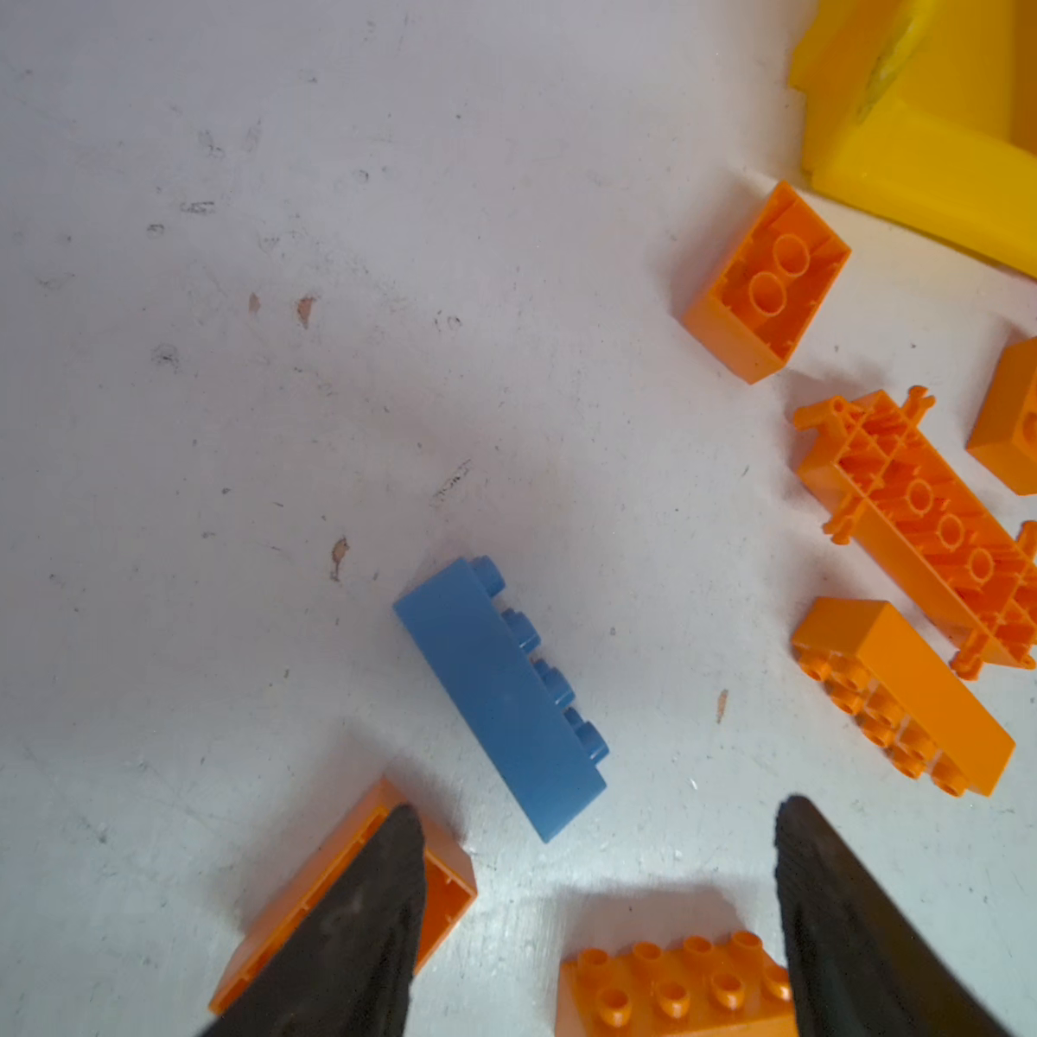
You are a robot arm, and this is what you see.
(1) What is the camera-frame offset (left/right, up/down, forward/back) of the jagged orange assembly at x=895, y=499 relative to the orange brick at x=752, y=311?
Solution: right: 50 mm, down: 54 mm, forward: 11 mm
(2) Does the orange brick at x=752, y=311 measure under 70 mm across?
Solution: yes
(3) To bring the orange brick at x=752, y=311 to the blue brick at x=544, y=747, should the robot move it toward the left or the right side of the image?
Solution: left
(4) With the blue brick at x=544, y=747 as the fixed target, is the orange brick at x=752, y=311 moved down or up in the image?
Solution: down
